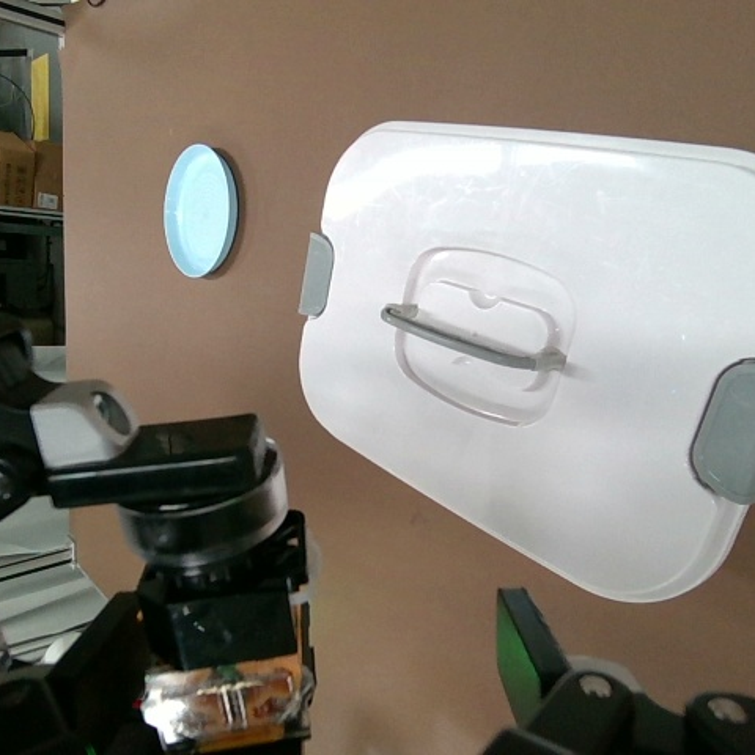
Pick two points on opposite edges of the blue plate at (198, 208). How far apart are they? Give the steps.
Actual size ≈ 18.3 cm
Opposite edges: (200, 145), (200, 276)
Apparent size = 276 − 145 = 131 px
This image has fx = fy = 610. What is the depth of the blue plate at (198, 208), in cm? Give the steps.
Distance = focal length × actual size ÷ apparent size = 610 × 18.3 ÷ 131 = 85.2 cm
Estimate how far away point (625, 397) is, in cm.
31.2
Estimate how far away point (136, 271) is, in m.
1.072
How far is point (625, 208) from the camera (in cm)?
30.4
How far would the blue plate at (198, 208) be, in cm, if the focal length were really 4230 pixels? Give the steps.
Distance = focal length × actual size ÷ apparent size = 4230 × 18.3 ÷ 131 = 590.9 cm
